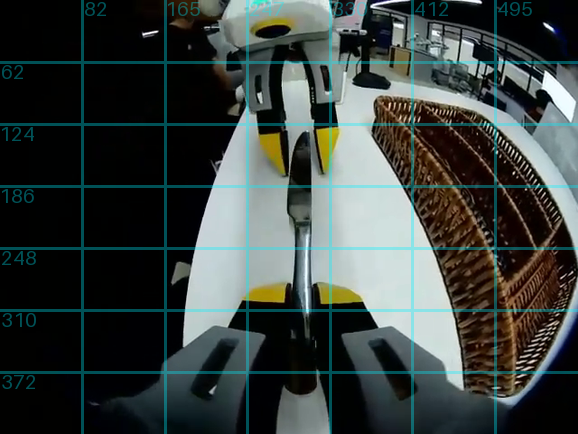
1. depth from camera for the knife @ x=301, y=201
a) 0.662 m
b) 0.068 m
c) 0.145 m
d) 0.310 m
c
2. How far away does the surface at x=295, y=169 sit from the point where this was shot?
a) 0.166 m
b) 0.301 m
a
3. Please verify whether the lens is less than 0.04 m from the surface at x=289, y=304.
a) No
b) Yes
a
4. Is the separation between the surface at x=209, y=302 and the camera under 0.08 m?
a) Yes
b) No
b
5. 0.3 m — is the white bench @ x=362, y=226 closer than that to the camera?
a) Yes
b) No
a
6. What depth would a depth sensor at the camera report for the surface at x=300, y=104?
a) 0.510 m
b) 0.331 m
b
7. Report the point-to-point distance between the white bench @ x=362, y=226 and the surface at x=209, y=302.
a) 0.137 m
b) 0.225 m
a
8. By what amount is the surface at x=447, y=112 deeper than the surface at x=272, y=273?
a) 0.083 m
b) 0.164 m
a
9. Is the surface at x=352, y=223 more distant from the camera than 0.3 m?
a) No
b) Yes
a
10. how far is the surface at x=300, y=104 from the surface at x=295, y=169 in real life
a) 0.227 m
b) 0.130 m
a
